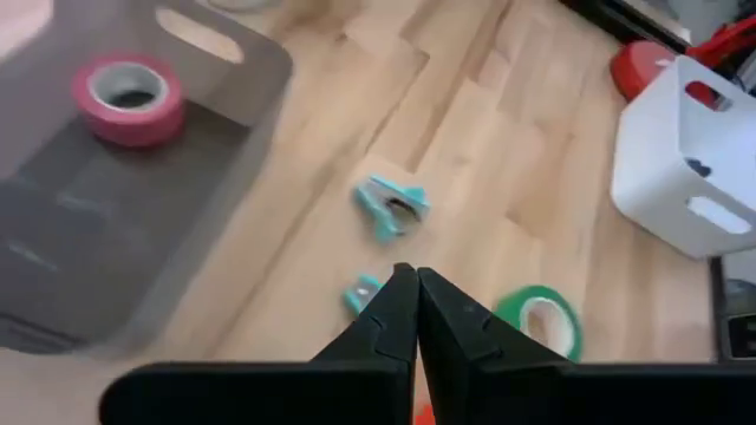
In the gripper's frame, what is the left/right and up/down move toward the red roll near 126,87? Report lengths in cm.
left: 19.4, up: 5.0
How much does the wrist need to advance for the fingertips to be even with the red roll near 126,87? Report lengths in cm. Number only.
19.0
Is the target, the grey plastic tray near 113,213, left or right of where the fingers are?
left
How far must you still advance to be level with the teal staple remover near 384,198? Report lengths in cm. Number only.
21.7
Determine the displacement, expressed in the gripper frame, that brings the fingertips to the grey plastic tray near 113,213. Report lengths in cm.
left: 18.7, down: 2.8, forward: 13.9
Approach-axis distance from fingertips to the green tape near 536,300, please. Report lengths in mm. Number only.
181
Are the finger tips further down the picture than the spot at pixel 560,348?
no
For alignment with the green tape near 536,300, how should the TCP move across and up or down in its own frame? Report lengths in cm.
right: 11.9, down: 12.0
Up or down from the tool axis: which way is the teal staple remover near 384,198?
down
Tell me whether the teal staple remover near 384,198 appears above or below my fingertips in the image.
above
